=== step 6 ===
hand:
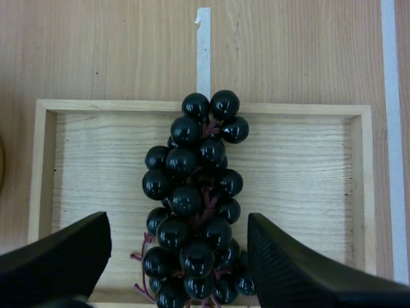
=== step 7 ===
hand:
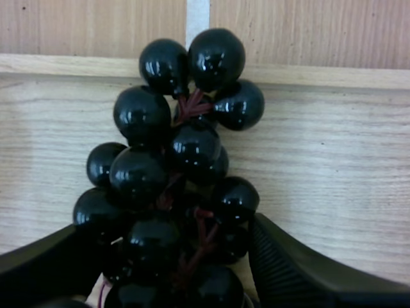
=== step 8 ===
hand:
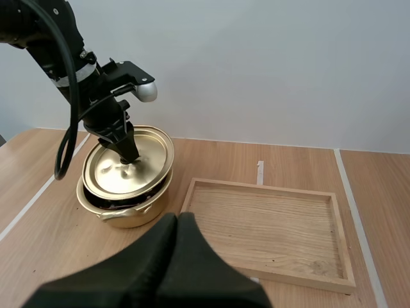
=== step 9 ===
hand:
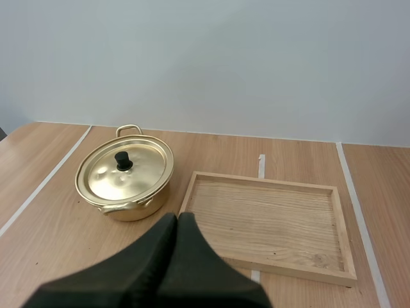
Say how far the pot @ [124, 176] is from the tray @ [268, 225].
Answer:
About 25.1 cm, straight-line.
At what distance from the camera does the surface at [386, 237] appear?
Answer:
Roughly 38.5 cm from the viewpoint.
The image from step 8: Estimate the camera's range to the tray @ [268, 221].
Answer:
42.0 cm.
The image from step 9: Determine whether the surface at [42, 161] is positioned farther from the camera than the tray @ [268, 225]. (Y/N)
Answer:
Y.
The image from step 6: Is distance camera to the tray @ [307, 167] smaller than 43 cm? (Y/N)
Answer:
Y.
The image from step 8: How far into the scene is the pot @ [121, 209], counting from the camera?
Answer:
38.8 cm.
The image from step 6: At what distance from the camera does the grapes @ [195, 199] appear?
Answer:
15.5 cm or so.
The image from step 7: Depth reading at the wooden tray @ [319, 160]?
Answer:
I'd estimate 12.4 cm.
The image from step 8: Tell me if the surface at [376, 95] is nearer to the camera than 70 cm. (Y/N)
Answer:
Y.
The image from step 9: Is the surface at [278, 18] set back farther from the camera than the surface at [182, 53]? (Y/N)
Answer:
N.
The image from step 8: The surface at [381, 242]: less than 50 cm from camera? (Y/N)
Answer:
Y.
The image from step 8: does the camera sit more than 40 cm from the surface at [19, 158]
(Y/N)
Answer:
Y.
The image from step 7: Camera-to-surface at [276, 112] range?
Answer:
It's roughly 12.2 cm from the lens.
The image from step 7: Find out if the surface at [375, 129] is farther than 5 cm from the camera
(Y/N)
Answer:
Y.
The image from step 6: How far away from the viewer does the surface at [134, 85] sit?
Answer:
Around 21.8 cm.
